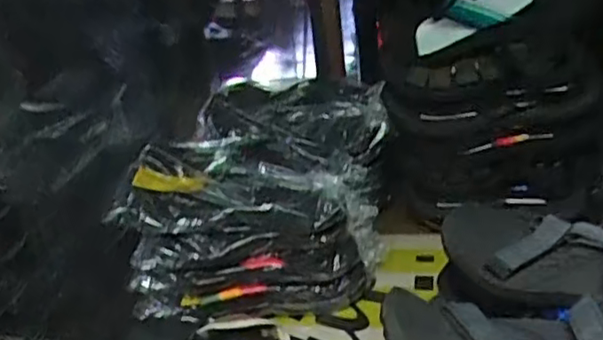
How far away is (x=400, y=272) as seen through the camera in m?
0.91

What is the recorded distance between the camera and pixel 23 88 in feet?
3.33

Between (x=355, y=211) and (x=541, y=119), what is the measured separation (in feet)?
0.91

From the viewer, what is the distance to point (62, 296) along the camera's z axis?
96.1cm

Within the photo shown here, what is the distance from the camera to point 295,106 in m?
1.01

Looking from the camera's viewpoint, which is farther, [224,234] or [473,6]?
[473,6]

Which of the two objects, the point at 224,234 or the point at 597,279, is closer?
the point at 597,279

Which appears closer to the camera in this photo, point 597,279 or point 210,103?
point 597,279

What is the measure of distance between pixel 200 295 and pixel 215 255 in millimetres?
62

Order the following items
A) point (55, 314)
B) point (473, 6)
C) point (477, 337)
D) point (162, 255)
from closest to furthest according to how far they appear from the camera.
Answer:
point (477, 337) → point (162, 255) → point (473, 6) → point (55, 314)

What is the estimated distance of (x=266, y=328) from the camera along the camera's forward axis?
76.3 cm

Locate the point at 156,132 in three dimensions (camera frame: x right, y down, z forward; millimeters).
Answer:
(-231, -59, 1032)

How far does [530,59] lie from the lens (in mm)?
822

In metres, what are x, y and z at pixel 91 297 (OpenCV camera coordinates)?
(-0.316, 0.193, 0.981)

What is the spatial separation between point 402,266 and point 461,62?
0.30 metres

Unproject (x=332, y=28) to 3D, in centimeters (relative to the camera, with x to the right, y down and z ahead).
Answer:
(9.6, -43.5, 198.3)

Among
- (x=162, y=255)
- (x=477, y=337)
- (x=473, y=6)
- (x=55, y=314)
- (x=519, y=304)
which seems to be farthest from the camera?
(x=55, y=314)

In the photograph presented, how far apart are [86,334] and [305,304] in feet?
1.19

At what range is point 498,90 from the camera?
828mm

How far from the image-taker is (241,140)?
949 mm

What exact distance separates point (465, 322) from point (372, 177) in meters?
0.50

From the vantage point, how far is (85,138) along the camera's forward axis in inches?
41.07

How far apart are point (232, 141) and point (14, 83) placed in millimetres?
364
